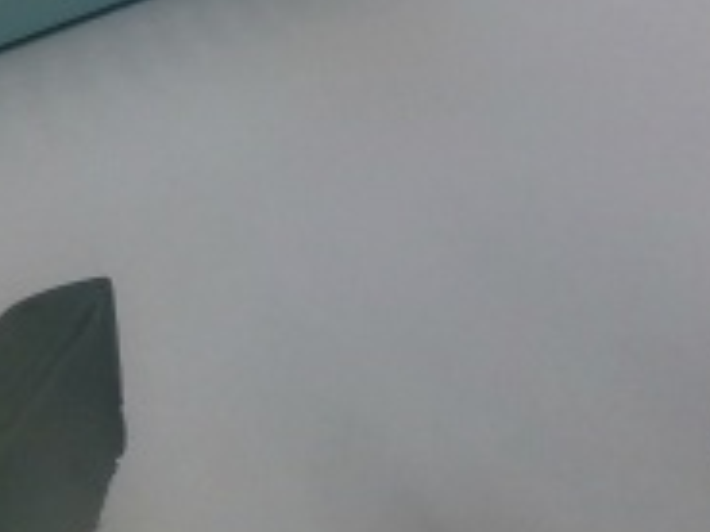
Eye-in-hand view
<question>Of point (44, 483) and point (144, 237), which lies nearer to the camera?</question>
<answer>Point (44, 483), by the look of it.</answer>
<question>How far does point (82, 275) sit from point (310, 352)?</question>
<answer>I'd say 2.4 inches.</answer>
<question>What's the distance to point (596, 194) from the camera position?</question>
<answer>It's 8.5 inches away.</answer>
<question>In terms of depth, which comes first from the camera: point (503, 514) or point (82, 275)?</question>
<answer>The closer one is point (503, 514).</answer>
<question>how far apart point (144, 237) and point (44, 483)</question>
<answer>Roughly 5.6 inches.</answer>
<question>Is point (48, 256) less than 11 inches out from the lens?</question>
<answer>yes</answer>
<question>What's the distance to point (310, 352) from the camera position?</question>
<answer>Approximately 7.3 inches.</answer>
